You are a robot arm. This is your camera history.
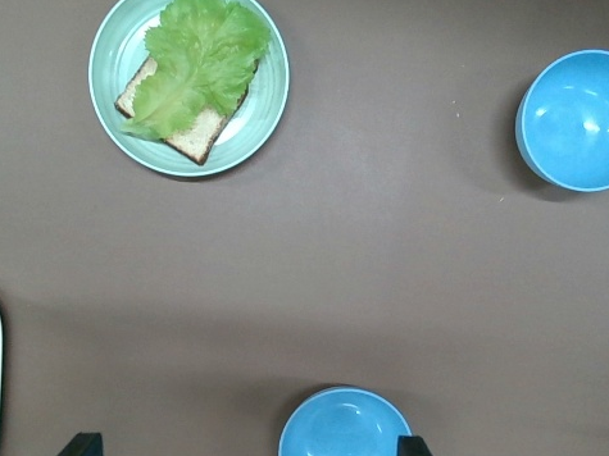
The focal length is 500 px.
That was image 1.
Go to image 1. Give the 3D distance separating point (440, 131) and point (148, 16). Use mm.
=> ~319 millimeters
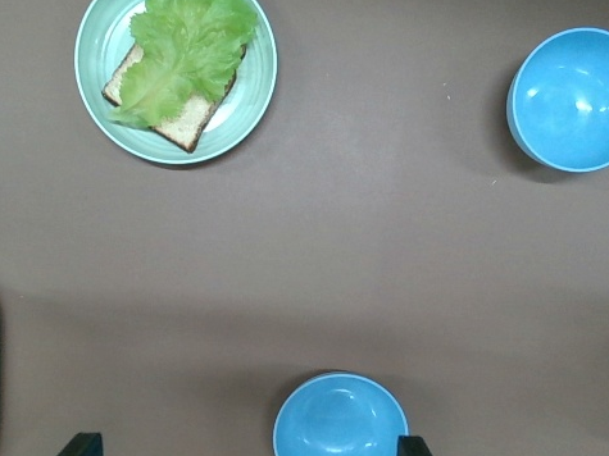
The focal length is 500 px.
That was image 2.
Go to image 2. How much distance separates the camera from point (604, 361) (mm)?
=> ~547 millimeters
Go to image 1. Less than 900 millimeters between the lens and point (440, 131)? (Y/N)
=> Y
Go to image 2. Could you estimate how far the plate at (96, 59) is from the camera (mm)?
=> ~492 millimeters
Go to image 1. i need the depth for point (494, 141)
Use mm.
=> ~533 millimeters
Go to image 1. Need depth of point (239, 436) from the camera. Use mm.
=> ~526 millimeters
